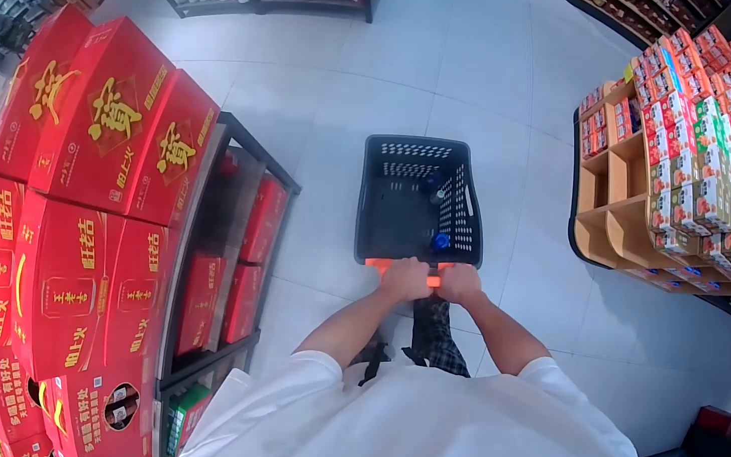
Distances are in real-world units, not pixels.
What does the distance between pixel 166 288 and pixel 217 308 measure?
1.193 feet

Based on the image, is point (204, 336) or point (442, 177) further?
point (442, 177)

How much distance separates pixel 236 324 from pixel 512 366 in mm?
1071

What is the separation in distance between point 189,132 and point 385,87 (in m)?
1.251

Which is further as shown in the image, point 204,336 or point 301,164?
point 301,164

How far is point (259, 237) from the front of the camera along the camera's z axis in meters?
1.219

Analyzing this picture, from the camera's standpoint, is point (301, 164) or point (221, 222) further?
point (301, 164)

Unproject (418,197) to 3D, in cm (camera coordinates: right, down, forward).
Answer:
(25.0, -14.9, 145.9)

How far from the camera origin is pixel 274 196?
125.2 centimetres

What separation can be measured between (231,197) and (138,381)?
2.220 feet

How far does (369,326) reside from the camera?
0.503m

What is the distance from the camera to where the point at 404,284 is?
625 mm

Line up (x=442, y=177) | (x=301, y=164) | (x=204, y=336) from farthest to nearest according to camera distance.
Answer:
(x=301, y=164)
(x=442, y=177)
(x=204, y=336)

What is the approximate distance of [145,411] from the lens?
1.919 ft

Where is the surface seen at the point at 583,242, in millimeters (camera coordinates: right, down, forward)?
(1164, 62, 1358)

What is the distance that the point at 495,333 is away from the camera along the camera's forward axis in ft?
1.590

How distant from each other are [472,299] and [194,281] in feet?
2.508

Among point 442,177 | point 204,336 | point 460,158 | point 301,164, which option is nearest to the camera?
point 204,336

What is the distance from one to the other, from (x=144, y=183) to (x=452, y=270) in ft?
2.222

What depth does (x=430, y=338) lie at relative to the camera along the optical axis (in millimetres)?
893

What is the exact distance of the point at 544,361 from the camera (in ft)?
1.190

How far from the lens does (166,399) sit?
66.7 cm

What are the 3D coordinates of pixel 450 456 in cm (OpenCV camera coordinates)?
(7.3, 18.5, 19.8)
